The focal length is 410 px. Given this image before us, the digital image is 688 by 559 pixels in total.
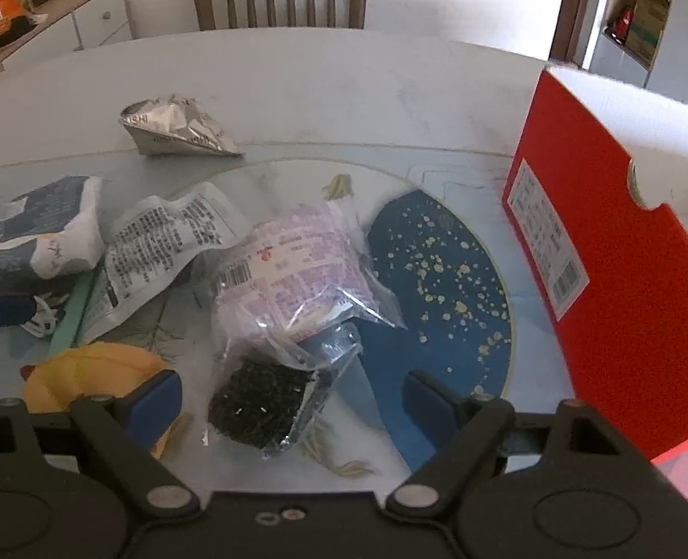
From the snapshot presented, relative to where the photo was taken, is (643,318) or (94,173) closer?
(643,318)

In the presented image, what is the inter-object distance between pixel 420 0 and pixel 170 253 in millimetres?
1114

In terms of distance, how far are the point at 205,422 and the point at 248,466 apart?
0.096ft

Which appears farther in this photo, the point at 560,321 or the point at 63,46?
the point at 63,46

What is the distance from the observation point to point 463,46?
1.575ft

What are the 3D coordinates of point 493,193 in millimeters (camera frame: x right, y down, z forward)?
(110, -62, 289)

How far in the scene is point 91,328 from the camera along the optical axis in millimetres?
188

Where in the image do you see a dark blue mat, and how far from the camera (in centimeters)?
[438, 265], 24.2 centimeters

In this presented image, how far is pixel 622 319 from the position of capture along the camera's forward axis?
6.24 inches

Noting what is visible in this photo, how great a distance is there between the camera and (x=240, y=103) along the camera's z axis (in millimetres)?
349

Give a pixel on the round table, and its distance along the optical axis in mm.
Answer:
(303, 74), 391 mm

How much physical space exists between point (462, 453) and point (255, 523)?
4.2 cm

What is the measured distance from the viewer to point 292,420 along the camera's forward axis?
150 mm

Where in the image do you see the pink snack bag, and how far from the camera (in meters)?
[297, 271], 0.181 meters

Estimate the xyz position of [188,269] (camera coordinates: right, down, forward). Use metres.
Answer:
(-0.086, -0.006, 0.222)

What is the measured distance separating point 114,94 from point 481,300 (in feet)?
1.337

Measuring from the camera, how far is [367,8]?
3.203ft

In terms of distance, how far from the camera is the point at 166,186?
0.273 meters

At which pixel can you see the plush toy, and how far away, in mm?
(96,373), 139 mm

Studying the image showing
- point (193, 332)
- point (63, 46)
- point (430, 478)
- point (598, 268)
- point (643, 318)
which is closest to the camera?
point (430, 478)

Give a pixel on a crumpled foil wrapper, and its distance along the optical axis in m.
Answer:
(177, 127), 0.268 m

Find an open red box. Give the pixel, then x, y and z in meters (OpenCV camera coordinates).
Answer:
(629, 288), at (0.127, 0.004, 0.154)

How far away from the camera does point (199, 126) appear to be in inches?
11.13
